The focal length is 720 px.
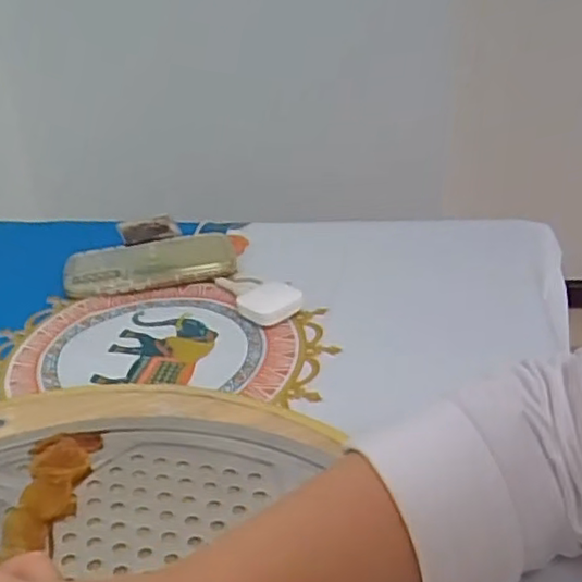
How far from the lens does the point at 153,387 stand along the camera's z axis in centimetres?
53.0

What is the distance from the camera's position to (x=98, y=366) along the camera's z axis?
58.1cm

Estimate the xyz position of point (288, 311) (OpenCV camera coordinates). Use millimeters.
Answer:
(-2, 18, 608)

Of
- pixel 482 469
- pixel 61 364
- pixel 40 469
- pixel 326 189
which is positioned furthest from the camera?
pixel 326 189

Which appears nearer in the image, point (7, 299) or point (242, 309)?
point (242, 309)

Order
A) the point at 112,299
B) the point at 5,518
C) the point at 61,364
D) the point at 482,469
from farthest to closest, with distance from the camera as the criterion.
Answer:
the point at 112,299 > the point at 61,364 > the point at 5,518 > the point at 482,469

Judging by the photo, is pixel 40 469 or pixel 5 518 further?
pixel 40 469

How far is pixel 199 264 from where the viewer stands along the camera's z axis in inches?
26.86

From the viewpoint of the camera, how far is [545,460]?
0.36 m

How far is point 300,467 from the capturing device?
0.45 metres

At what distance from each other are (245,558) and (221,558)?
0.40 inches

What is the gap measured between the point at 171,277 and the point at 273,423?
0.23 meters

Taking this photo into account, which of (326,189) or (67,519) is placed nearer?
(67,519)

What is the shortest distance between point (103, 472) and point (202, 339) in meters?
0.17

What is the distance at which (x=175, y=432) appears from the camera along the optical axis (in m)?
0.49

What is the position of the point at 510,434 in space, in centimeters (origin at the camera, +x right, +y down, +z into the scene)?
(10.7, 7.0, 35.4)

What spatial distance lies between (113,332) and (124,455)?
0.17m

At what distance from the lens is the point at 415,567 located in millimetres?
342

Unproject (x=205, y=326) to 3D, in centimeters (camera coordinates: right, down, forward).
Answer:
(-7.4, 3.1, 61.7)

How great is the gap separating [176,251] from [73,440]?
0.868 feet

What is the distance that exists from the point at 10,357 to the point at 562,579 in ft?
1.45

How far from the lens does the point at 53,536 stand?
415mm

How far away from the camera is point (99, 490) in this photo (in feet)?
1.46
